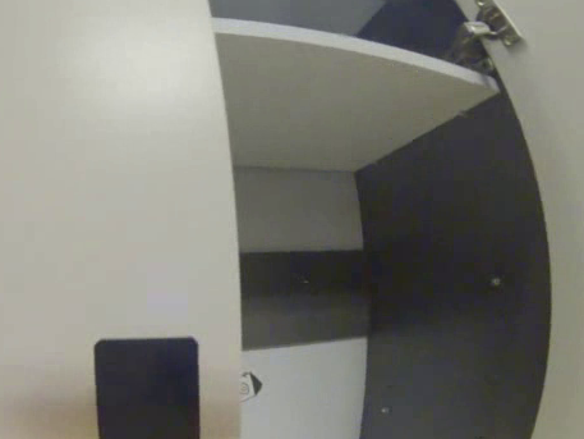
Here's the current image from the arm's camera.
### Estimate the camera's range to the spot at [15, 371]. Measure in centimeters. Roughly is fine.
The range from the camera to the spot at [15, 371] is 11 cm.

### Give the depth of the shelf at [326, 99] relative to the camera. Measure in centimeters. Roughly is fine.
The shelf at [326, 99] has a depth from the camera of 33 cm.

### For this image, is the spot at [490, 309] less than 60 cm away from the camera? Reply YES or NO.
YES.

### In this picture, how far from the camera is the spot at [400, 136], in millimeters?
The distance between the lens and the spot at [400, 136] is 424 mm.

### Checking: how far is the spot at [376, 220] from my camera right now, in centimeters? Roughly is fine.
Along the camera's viewing axis, the spot at [376, 220] is 51 cm out.

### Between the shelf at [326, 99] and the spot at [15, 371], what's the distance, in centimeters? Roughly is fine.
distance from the shelf at [326, 99] to the spot at [15, 371] is roughly 31 cm

